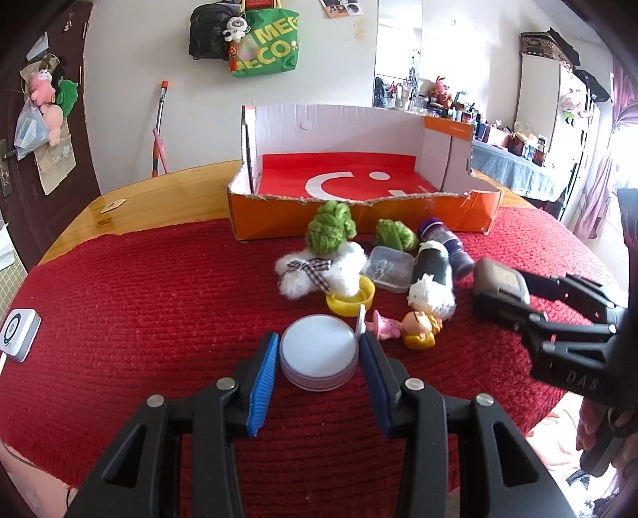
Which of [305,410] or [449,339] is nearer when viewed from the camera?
[305,410]

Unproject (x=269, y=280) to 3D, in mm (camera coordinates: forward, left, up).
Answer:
(171, 35, -4)

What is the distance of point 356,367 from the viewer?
11.2cm

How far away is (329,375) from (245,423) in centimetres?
4.8

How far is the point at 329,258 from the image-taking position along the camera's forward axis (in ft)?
0.52

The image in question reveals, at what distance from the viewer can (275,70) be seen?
92.7cm

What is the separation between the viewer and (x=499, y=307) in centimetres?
12.2

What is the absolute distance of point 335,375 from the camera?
4.04 inches

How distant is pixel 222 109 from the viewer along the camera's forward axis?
111.4 cm

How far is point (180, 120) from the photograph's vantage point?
3.555ft

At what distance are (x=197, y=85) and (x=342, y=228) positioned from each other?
1526 millimetres

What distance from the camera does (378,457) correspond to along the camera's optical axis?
84mm

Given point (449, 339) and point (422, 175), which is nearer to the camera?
point (449, 339)

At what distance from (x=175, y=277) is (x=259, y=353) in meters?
0.12

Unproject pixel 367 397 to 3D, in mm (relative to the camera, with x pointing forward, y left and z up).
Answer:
(108, -24, -60)

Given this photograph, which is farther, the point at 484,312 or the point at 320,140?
the point at 320,140

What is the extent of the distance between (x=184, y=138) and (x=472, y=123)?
1.83m
